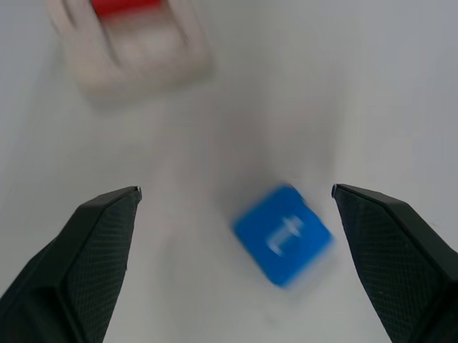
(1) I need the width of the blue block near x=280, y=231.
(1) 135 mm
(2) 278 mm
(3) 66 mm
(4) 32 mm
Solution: 4
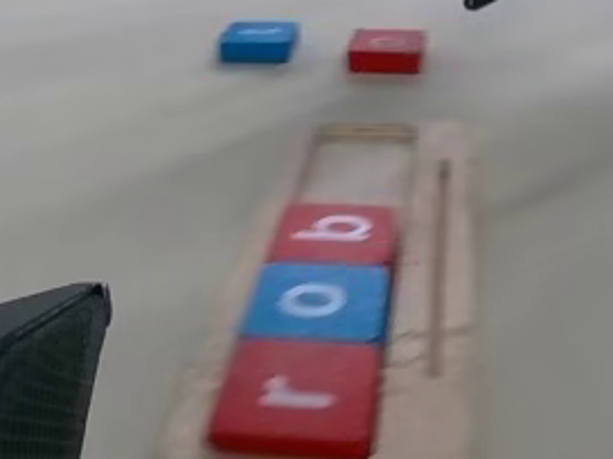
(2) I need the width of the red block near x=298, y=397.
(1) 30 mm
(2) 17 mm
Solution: 1
